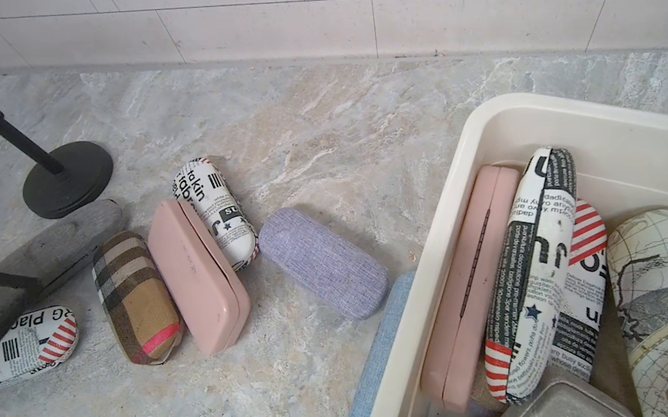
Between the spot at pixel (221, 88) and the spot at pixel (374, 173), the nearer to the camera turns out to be the spot at pixel (374, 173).
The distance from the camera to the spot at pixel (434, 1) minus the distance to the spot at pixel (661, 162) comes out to 27.4 cm.
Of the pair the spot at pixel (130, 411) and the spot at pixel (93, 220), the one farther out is the spot at pixel (93, 220).
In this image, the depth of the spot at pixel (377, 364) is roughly 32.6 cm.
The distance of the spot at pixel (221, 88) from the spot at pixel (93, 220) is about 25.3 cm.
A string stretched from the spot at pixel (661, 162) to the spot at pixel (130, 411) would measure 51.1 cm.
